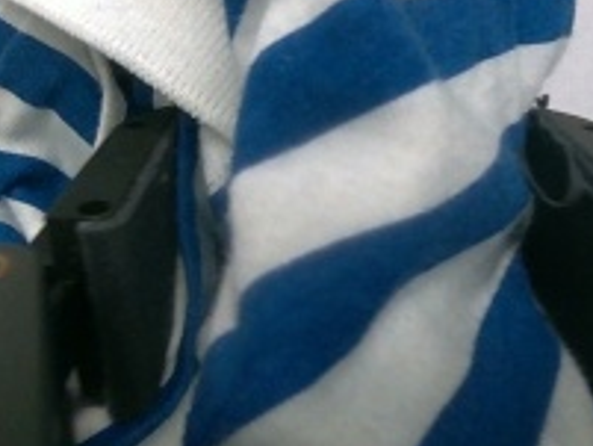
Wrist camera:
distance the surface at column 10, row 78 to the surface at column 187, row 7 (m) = 0.03
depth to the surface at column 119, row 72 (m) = 0.09
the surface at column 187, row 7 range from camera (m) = 0.08
